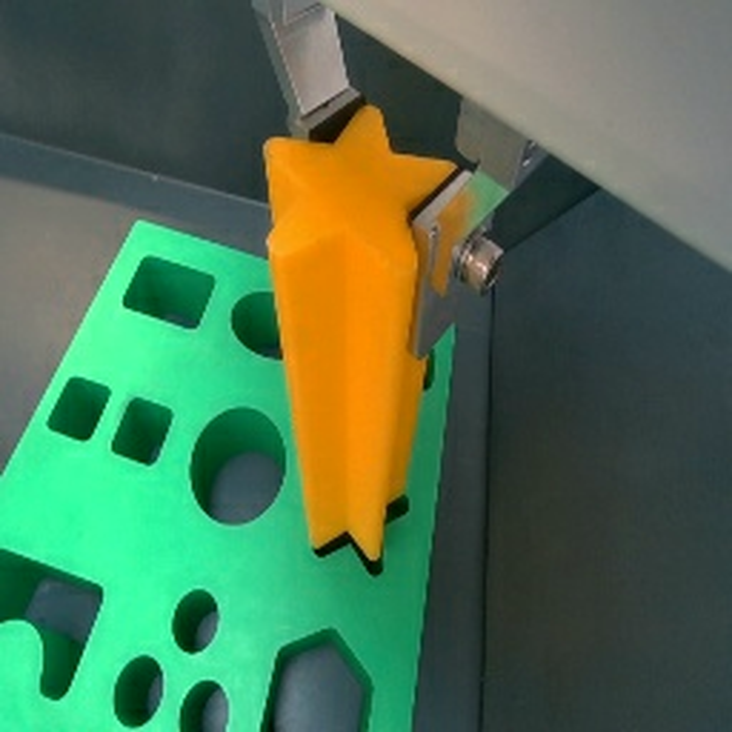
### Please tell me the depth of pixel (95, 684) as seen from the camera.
~202 mm.

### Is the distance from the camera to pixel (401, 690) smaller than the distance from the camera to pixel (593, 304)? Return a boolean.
True

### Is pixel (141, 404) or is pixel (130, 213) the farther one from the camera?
Pixel (130, 213).

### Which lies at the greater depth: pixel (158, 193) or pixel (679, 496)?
Pixel (158, 193).

